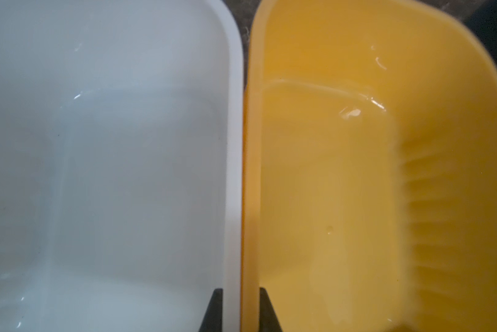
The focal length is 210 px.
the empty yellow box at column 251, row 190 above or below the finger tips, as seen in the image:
above
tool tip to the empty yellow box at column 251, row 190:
5.1cm
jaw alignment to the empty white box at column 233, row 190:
left by 0.2cm, then up by 5.3cm
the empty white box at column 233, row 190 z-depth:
7.3cm
